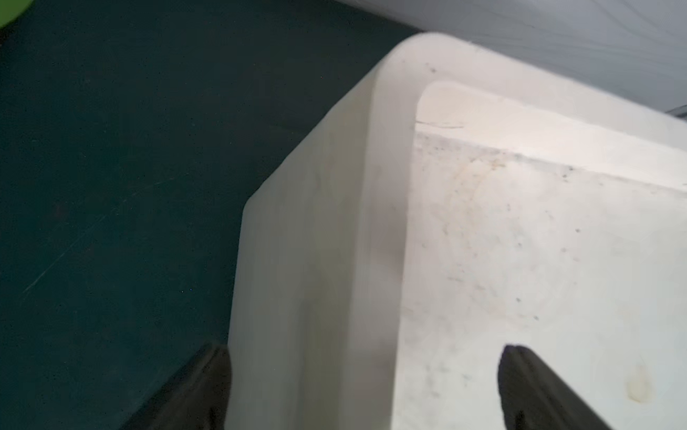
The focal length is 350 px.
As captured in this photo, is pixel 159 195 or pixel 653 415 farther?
pixel 159 195

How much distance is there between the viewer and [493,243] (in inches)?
5.68

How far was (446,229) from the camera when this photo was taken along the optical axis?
0.451 ft

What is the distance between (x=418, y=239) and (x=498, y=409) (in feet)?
0.22

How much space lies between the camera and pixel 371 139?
3.67 inches

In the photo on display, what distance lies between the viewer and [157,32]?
13.00 inches

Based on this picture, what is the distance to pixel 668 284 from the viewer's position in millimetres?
179

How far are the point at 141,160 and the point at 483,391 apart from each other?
0.31 m

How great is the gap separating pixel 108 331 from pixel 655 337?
0.36 meters

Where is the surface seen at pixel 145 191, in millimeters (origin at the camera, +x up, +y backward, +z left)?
(21, -317, 170)

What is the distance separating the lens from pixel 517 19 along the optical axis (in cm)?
41.6

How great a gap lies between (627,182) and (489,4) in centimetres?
31.8

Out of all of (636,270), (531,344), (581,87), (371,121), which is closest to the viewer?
(371,121)

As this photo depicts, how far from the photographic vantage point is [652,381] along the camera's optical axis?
16.7cm

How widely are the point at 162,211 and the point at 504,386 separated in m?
0.30

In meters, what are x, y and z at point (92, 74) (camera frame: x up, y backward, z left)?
(0.116, -0.310, 0.218)

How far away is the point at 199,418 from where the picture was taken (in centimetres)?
8.8

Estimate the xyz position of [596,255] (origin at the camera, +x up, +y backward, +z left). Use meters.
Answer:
(-0.017, -0.163, -0.120)

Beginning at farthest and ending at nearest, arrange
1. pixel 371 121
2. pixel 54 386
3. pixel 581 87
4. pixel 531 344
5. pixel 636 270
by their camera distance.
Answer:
pixel 54 386 > pixel 636 270 > pixel 531 344 > pixel 581 87 > pixel 371 121

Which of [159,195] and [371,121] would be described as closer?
[371,121]

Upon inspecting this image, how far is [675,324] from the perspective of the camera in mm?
178

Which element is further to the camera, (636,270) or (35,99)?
(35,99)

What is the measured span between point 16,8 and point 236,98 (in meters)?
0.20
